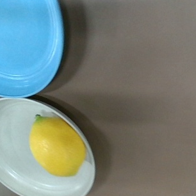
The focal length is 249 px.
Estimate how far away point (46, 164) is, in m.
0.320
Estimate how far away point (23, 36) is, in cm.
29.1
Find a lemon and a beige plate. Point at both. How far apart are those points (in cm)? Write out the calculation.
Lemon: pixel (57, 146), depth ≈ 31.0 cm
Beige plate: pixel (2, 147), depth ≈ 40.4 cm
Offset in the image plane ≈ 12.0 cm
Depth offset = 40.4 − 31.0 = 9.4 cm
Total distance = √(offset in the image plane² + depth offset²) = √(12.0² + 9.4²) = 15.2 cm
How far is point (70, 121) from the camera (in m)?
0.324
